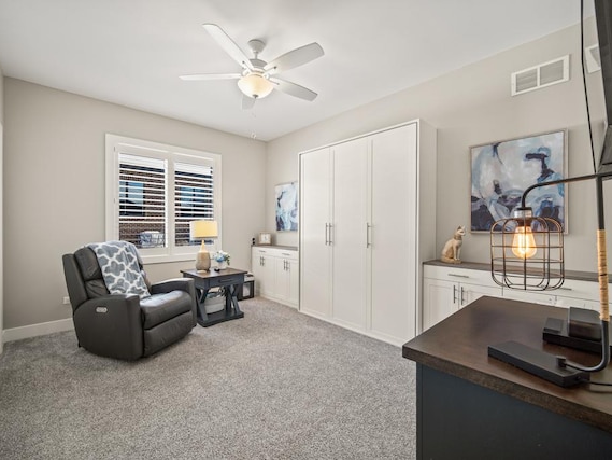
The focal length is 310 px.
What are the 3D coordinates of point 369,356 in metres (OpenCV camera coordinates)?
(0.60, 1.20, 2.97)

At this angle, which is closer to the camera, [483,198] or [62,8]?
[62,8]

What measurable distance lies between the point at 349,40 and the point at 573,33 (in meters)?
1.81

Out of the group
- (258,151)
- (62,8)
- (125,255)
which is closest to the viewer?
(62,8)

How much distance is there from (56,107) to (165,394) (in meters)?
3.48

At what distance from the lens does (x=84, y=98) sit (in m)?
3.65

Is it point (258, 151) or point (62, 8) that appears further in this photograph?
point (258, 151)

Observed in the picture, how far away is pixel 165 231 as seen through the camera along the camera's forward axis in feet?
14.3

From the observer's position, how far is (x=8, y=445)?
5.50ft

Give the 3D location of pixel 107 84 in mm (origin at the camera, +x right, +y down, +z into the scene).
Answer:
(-2266, -1649, 3375)

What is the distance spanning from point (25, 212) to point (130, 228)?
43.2 inches

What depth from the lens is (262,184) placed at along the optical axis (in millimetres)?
5668

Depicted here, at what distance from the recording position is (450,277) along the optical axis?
2.97 meters

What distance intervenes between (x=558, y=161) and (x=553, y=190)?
25 cm

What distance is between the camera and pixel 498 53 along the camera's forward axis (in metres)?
3.01

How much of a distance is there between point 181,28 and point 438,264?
10.2ft

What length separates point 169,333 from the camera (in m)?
2.94

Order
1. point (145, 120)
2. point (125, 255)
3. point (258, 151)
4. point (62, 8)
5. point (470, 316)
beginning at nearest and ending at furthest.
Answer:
point (470, 316), point (62, 8), point (125, 255), point (145, 120), point (258, 151)

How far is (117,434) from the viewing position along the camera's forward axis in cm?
179

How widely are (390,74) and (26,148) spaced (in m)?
4.09

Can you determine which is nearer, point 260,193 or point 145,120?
point 145,120

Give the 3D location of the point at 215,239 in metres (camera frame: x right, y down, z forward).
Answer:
(-1.49, 0.16, 4.95)

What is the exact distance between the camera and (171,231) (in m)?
4.42
